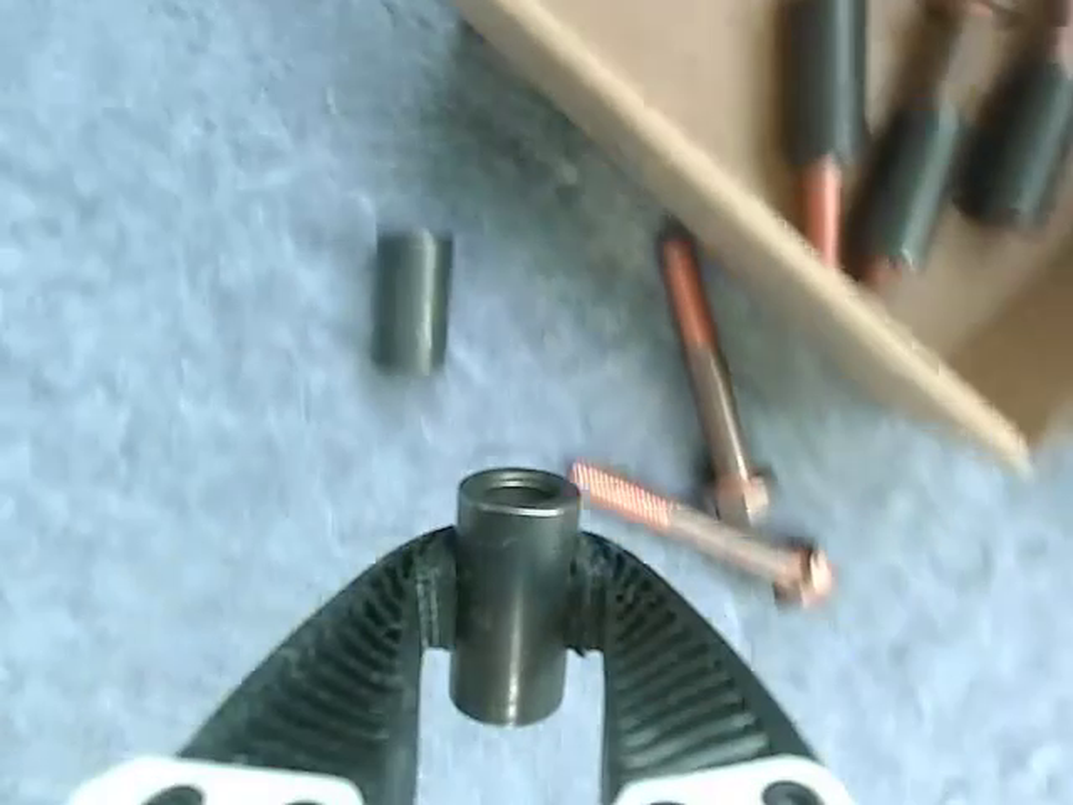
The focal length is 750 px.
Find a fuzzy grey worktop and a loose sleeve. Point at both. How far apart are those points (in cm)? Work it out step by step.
Fuzzy grey worktop: pixel (170, 421), depth: about 19.5 cm
Loose sleeve: pixel (411, 301), depth: about 17.6 cm
Difference across the image: about 7.2 cm
Depth difference = 19.5 - 17.6 = 1.9 cm
Total distance = sqrt(difference across the image^2 + depth difference^2) = sqrt(7.2^2 + 1.9^2) = 7.4 cm
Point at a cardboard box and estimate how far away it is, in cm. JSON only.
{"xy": [738, 220], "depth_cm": 14.1}
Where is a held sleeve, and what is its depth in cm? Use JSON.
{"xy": [512, 656], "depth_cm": 10.7}
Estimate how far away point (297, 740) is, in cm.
7.7
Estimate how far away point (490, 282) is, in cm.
19.0
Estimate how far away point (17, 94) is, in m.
0.177
